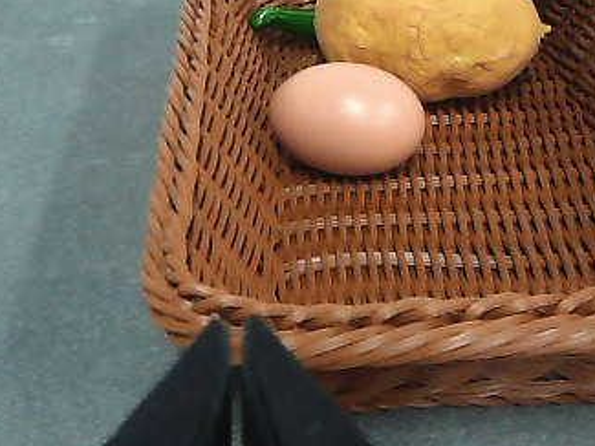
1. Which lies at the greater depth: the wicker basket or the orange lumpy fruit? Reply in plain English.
Out of the wicker basket and the orange lumpy fruit, the one further from the camera is the orange lumpy fruit.
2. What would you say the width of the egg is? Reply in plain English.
The real-world width of the egg is close to 59 mm.
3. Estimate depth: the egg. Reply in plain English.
The z-distance from the camera to the egg is 305 mm.
